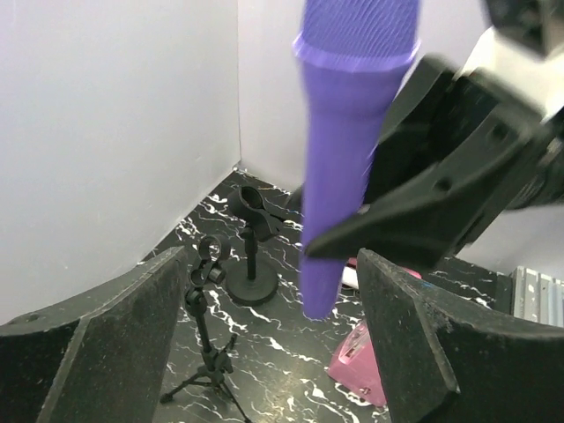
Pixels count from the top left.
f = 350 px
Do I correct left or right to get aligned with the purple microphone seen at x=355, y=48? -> right
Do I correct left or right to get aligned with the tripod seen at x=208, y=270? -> left
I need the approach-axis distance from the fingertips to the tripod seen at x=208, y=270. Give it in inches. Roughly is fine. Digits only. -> 4
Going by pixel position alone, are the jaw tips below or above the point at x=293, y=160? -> below
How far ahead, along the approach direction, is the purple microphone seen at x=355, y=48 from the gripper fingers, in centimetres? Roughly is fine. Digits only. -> 4
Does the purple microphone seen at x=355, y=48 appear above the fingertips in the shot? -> yes
